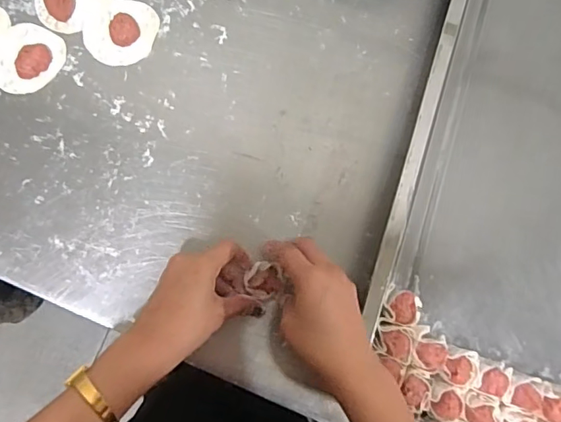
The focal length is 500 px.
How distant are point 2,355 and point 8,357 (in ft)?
0.05

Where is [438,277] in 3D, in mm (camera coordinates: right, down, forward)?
(152, 61, 527)

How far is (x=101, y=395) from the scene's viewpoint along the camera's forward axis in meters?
0.37

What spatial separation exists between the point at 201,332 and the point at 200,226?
11.5 cm

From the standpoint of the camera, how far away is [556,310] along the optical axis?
1.801ft

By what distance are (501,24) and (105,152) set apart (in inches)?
18.58

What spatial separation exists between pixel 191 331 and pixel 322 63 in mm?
314

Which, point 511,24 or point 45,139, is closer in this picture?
point 45,139

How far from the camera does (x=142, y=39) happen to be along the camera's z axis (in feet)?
1.72

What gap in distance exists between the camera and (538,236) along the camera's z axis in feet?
1.83

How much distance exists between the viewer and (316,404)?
0.49m

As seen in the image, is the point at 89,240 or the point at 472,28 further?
the point at 472,28

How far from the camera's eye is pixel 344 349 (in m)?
0.40

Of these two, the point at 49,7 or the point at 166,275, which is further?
the point at 49,7

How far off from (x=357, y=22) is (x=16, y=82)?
390 mm

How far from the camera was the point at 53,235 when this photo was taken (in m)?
0.49

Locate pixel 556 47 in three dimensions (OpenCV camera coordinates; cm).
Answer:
(31.9, -19.4, 60.0)

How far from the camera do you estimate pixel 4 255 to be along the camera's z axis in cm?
47.6

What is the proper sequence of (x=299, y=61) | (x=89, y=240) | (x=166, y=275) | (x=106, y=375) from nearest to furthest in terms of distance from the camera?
(x=106, y=375) < (x=166, y=275) < (x=89, y=240) < (x=299, y=61)

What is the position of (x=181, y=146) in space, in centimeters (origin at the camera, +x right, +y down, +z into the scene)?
(-10.6, -6.9, 51.3)

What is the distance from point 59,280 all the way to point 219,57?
0.29 meters

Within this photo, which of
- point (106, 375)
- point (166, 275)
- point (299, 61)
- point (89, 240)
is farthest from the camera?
point (299, 61)

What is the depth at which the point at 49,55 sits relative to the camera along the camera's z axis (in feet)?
1.64
